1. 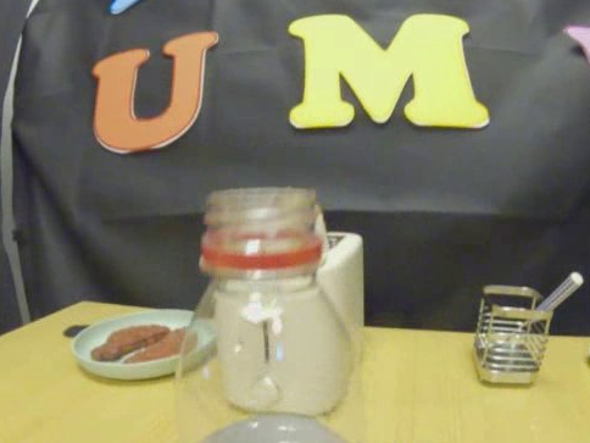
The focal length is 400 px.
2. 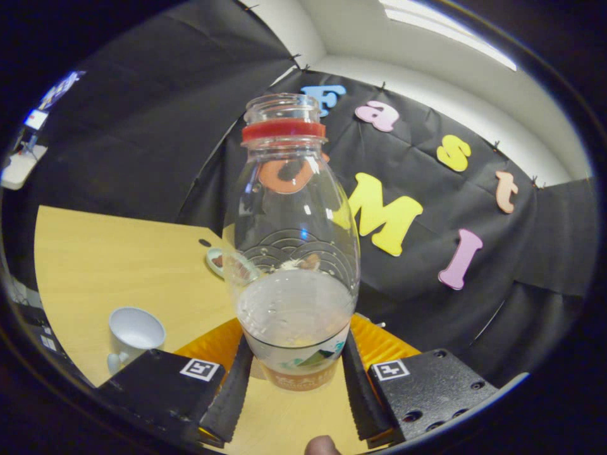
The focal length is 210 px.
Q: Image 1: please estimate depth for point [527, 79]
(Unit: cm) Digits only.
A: 56.6
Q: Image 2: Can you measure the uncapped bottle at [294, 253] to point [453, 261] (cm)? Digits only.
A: 90.4
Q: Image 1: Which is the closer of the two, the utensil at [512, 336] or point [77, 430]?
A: point [77, 430]
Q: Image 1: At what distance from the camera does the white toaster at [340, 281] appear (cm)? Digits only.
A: 34.2
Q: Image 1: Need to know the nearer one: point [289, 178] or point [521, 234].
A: point [521, 234]
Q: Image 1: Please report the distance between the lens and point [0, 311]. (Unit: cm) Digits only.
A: 82.9
